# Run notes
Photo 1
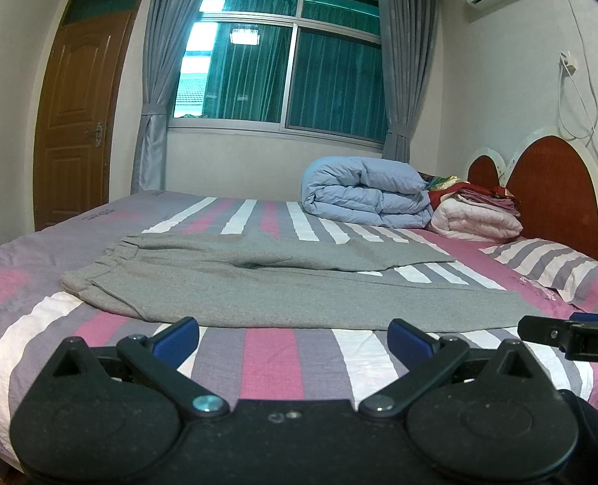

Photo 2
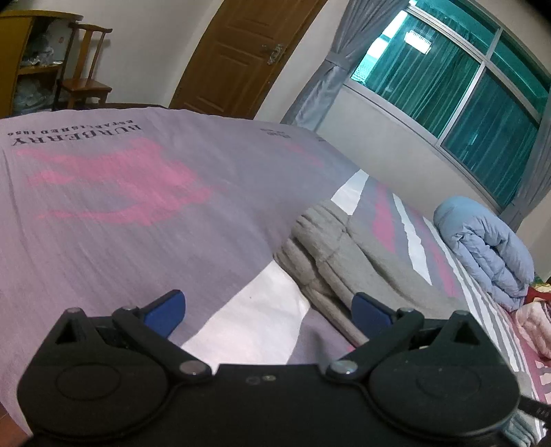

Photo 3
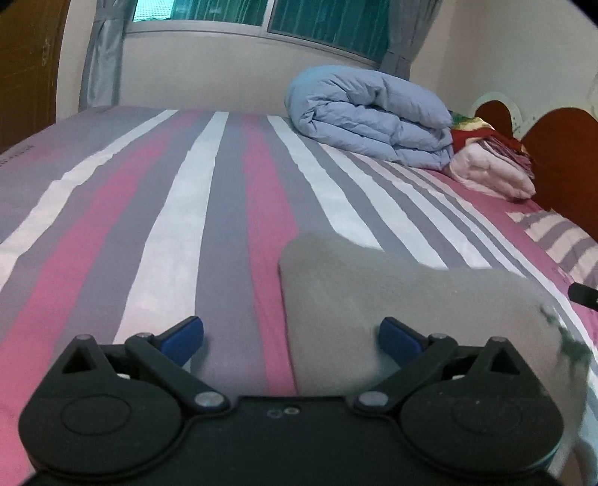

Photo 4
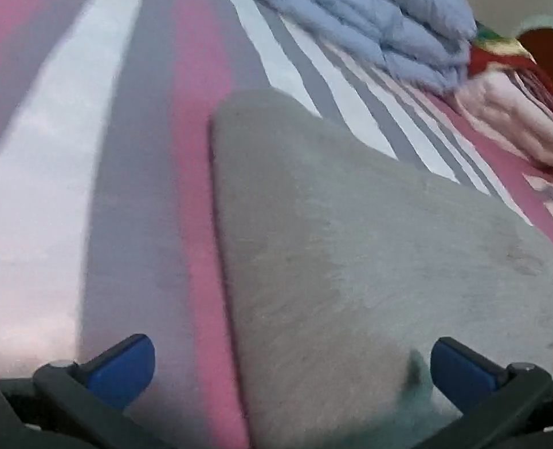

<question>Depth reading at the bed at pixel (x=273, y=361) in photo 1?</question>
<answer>Seen from the camera, the bed at pixel (x=273, y=361) in photo 1 lies at a depth of 0.9 feet.</answer>
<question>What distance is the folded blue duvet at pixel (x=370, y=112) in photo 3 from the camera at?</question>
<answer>The distance from the camera to the folded blue duvet at pixel (x=370, y=112) in photo 3 is 2.3 feet.</answer>
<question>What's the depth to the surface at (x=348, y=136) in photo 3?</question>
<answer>Looking through the camera, the surface at (x=348, y=136) in photo 3 is about 2.3 feet away.</answer>
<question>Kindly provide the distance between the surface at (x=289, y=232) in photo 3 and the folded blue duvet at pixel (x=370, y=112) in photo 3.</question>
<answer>The direct distance between the surface at (x=289, y=232) in photo 3 and the folded blue duvet at pixel (x=370, y=112) in photo 3 works out to 2.1 feet.</answer>
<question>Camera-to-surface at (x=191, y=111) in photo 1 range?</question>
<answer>The z-distance from the camera to the surface at (x=191, y=111) in photo 1 is 5.8 feet.</answer>
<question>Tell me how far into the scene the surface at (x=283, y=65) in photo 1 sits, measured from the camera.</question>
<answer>The distance between the camera and the surface at (x=283, y=65) in photo 1 comes out to 5.8 feet.</answer>
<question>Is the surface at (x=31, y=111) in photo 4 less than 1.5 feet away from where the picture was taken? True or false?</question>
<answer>true</answer>
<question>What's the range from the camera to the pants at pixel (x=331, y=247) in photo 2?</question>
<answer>The pants at pixel (x=331, y=247) in photo 2 lies at roughly 0.7 feet from the camera.</answer>
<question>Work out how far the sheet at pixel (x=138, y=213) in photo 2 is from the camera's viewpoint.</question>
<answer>The distance between the camera and the sheet at pixel (x=138, y=213) in photo 2 comes out to 0.6 feet.</answer>
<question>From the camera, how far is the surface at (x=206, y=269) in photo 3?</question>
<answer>The surface at (x=206, y=269) in photo 3 is at a depth of 0.7 feet.</answer>
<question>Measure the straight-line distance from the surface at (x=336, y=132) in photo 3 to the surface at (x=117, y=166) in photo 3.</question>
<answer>The surface at (x=336, y=132) in photo 3 and the surface at (x=117, y=166) in photo 3 sit about 1.8 feet from each other.</answer>
